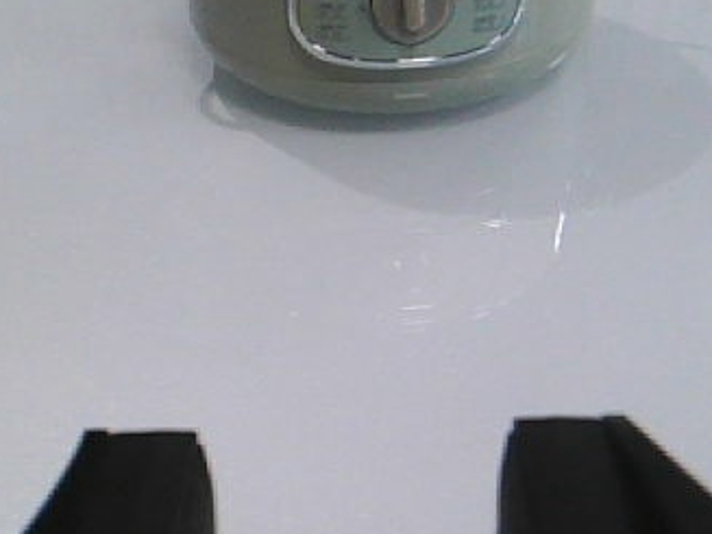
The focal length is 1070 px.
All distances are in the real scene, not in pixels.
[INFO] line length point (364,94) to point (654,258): 173 mm
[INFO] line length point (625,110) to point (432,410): 273 mm
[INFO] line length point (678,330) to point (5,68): 443 mm
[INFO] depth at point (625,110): 613 mm
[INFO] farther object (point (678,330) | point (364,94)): point (364,94)
